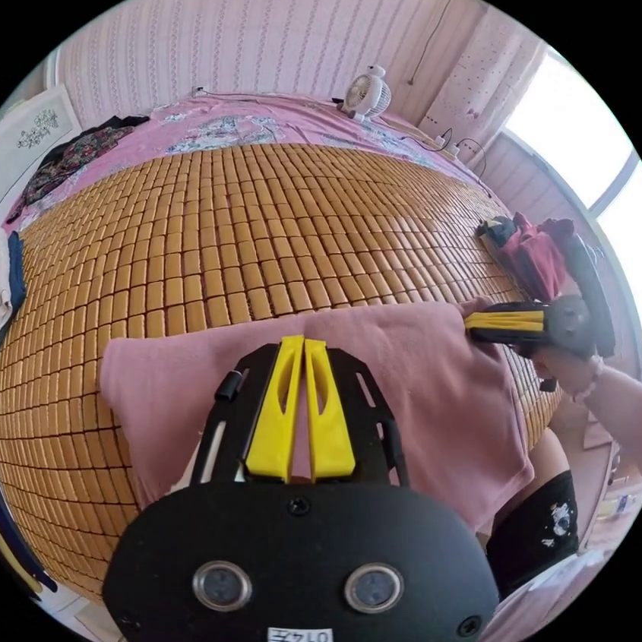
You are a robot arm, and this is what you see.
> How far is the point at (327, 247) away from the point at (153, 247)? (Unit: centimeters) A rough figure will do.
Around 32 cm, point to point.
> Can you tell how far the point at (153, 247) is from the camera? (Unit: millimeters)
Somewhere near 293 mm.
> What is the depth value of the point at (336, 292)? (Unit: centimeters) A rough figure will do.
Looks like 34 cm.
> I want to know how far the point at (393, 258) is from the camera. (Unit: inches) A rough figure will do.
That's 17 in.
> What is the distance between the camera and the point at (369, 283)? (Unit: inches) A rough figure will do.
I'd estimate 15 in.
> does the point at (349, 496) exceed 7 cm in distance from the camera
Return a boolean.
False
